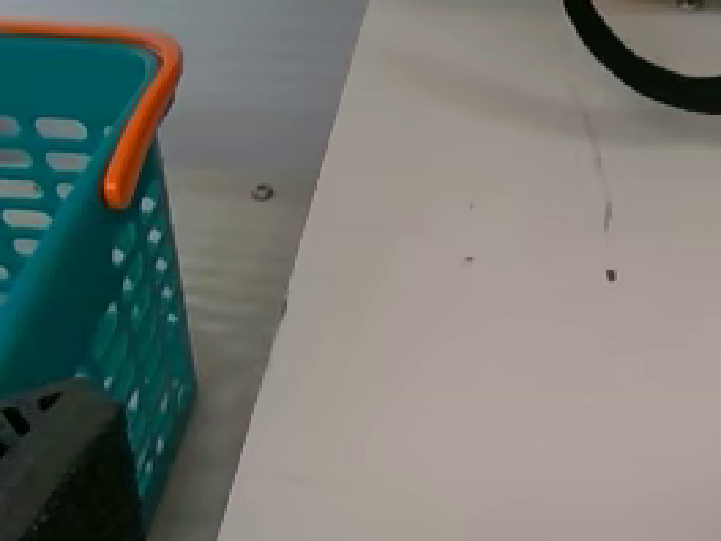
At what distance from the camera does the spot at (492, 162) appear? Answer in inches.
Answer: 18.7 in
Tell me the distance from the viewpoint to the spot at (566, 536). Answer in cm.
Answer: 34.1 cm
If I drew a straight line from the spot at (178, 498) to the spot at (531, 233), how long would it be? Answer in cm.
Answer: 22.4 cm
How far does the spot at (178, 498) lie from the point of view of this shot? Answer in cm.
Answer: 53.8 cm
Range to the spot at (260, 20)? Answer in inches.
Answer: 32.5 in
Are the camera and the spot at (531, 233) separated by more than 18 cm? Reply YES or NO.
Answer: YES
